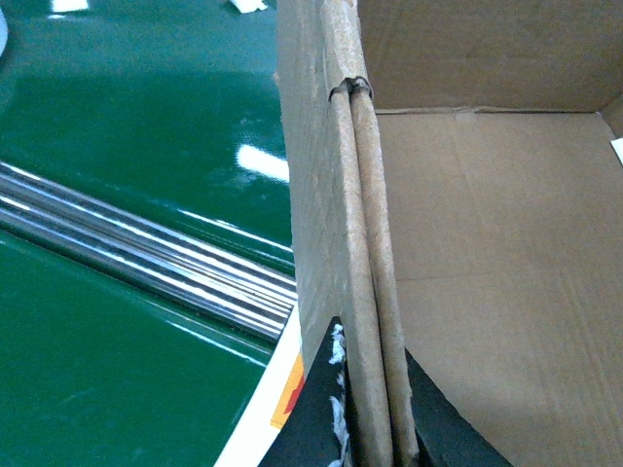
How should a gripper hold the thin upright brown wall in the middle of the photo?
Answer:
It should grip the wall gently so that it does not bend or crush.
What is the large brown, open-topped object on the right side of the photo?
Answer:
A cardboard box
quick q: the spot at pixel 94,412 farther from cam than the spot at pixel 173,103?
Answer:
nope
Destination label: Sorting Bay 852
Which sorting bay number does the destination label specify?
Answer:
Sorting Bay 852
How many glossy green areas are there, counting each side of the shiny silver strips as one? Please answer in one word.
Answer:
Two
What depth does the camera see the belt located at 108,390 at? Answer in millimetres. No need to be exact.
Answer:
approximately 339 millimeters
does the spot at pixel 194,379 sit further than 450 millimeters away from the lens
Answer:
nope
